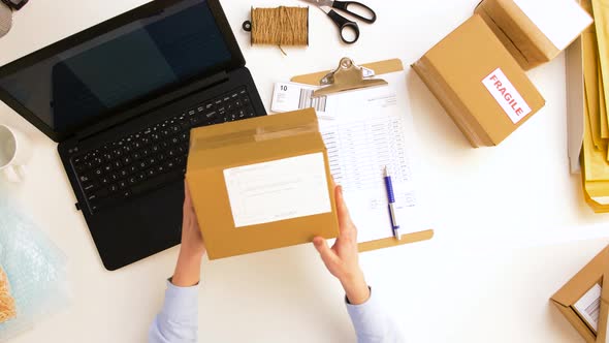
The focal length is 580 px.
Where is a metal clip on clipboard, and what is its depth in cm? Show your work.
Location: (347, 79)
Opposite edges: (313, 92), (385, 81)
Apparent size = sqrt((385 - 313)^2 + (92 - 81)^2) = 73 px
Actual size ≈ 12.9 cm
Depth = focal length * actual size / apparent size = 580 * 12.9 / 73 = 102.5 cm
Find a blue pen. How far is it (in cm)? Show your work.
Location: (391, 205)
Opposite edges: (385, 166), (396, 239)
Apparent size = sqrt((396 - 385)^2 + (239 - 166)^2) = 74 px
Actual size ≈ 12.8 cm
Depth = focal length * actual size / apparent size = 580 * 12.8 / 74 = 100.3 cm
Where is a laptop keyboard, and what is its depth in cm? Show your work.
Location: (152, 153)
Opposite edges: (84, 190), (249, 97)
Apparent size = sqrt((249 - 84)^2 + (190 - 97)^2) = 189 px
Actual size ≈ 32.7 cm
Depth = focal length * actual size / apparent size = 580 * 32.7 / 189 = 100.3 cm
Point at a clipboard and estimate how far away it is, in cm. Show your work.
Location: (352, 86)
Opposite edges: (344, 59), (397, 245)
Apparent size = sqrt((397 - 344)^2 + (245 - 59)^2) = 193 px
Actual size ≈ 34.2 cm
Depth = focal length * actual size / apparent size = 580 * 34.2 / 193 = 102.8 cm
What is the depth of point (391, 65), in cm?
103.0
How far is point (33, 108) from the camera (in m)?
0.925
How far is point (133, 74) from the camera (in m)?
0.931
